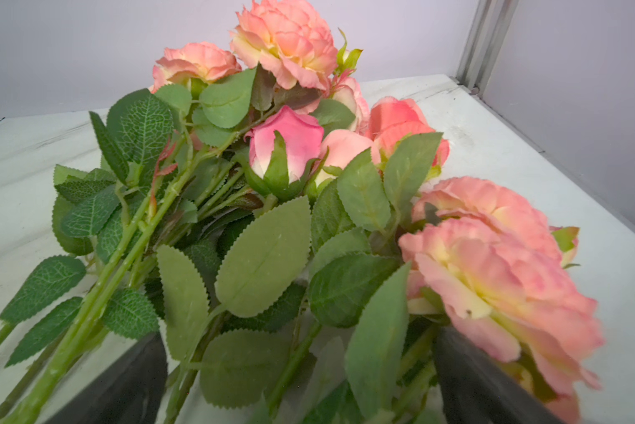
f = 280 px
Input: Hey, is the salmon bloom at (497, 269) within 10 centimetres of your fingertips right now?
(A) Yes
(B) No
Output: A
